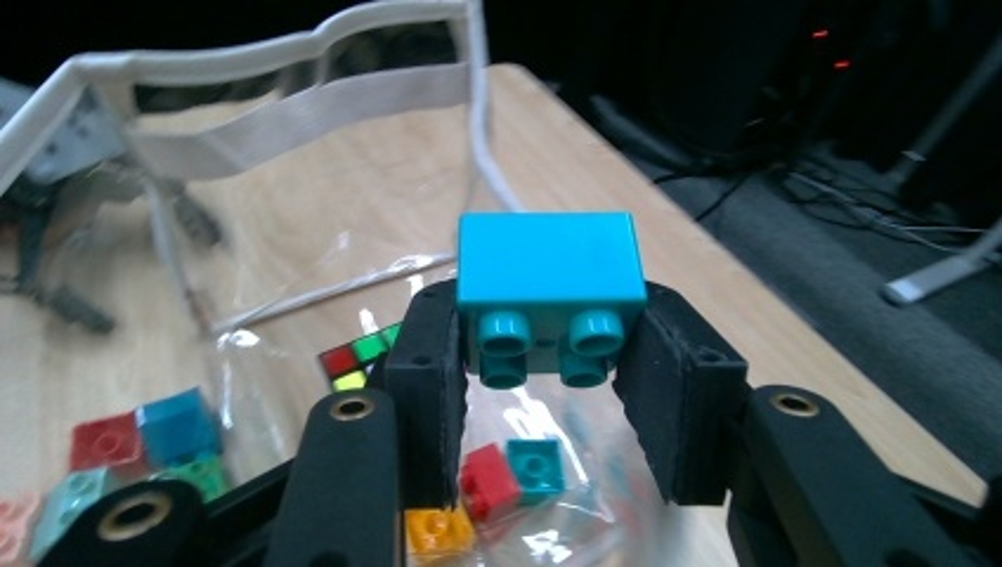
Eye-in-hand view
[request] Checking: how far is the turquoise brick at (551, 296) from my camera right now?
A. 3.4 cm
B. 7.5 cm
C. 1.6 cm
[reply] B
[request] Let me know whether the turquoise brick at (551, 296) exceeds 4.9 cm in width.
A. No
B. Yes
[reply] A
